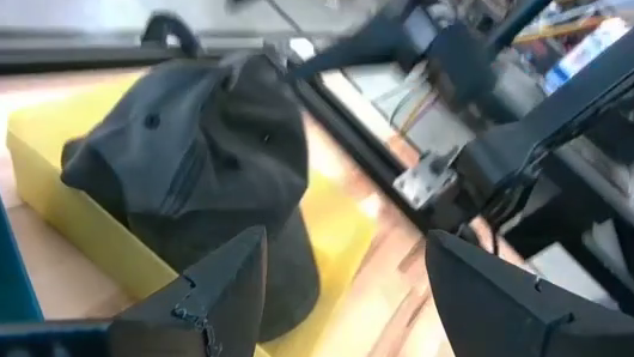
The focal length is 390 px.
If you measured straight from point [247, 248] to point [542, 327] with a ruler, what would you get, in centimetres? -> About 6.0 centimetres
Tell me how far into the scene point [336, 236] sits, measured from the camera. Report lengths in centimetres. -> About 44.1 centimetres
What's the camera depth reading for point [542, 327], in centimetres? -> About 6.1 centimetres
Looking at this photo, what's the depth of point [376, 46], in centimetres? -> About 22.3 centimetres
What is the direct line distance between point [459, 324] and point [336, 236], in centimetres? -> About 35.6 centimetres
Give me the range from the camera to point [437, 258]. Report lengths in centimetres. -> About 9.9 centimetres
